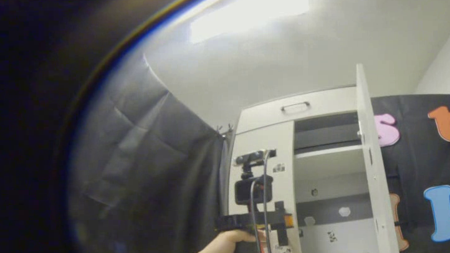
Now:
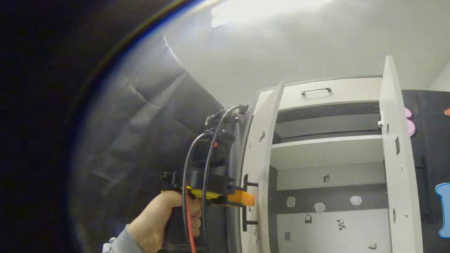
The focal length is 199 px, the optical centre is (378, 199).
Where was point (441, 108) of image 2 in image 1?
[424, 111]
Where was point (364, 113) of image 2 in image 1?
[345, 124]
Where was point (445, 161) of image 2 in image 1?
[432, 165]
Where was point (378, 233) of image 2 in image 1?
[369, 243]
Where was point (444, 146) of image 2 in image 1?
[429, 149]
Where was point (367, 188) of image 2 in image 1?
[354, 199]
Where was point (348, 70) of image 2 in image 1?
[331, 80]
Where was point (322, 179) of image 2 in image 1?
[310, 192]
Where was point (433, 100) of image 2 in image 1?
[416, 103]
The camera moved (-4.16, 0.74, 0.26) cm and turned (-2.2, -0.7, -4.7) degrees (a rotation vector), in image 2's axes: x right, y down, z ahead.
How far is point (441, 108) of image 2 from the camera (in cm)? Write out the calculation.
Same point in image 1: (424, 111)
Lens distortion: too large to triangulate
Depth ~ 108.4 cm
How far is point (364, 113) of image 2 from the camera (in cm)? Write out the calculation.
Same point in image 1: (345, 124)
Lens distortion: too large to triangulate
Depth ~ 74.1 cm
